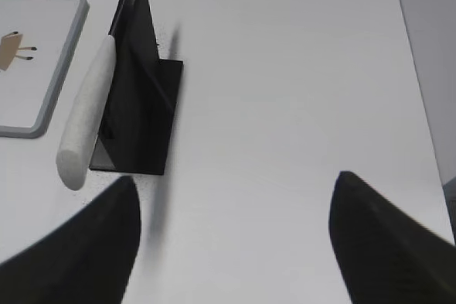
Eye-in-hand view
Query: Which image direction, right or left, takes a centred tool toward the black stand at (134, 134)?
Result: left
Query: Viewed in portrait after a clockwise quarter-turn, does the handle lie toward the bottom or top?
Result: top
